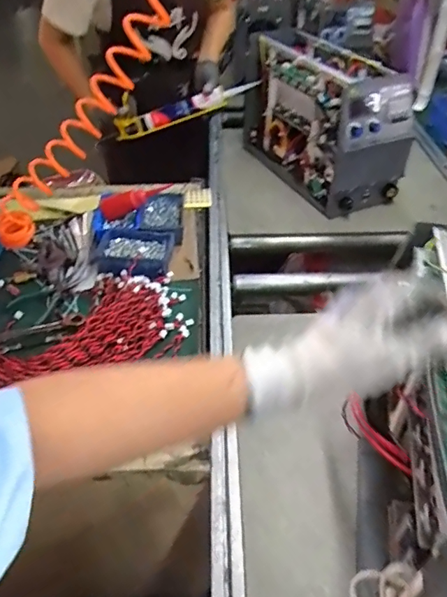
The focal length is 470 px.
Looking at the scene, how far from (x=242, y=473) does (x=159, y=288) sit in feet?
1.301

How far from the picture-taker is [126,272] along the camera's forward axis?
933 millimetres

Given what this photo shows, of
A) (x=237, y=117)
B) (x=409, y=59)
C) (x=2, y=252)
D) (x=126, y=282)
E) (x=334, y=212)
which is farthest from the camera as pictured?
(x=409, y=59)

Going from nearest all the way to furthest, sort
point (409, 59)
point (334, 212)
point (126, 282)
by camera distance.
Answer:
point (126, 282) → point (334, 212) → point (409, 59)

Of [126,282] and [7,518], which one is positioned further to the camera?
[126,282]

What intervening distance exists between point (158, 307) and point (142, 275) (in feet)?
0.310

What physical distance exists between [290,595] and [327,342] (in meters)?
0.392

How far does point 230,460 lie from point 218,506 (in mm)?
63

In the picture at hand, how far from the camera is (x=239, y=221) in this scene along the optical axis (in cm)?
121.8

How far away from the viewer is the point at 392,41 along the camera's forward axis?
2149mm

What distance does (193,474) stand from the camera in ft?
2.196

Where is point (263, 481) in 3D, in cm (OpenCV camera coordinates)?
(5.5, 25.1, 64.5)

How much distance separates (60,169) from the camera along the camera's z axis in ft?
3.164

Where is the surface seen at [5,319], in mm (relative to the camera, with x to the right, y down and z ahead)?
(-410, 40, 883)

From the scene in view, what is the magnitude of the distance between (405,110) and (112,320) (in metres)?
0.809

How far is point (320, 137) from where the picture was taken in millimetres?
1189

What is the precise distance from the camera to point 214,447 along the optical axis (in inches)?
26.27

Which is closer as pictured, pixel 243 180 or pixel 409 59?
pixel 243 180

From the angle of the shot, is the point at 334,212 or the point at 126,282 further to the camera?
the point at 334,212

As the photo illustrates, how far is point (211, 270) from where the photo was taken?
100.1cm

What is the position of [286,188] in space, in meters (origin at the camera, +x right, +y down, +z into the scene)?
(0.189, -0.333, 1.422)

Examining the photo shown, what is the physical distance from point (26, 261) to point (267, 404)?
84.0cm

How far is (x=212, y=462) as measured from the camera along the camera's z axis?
2.173ft
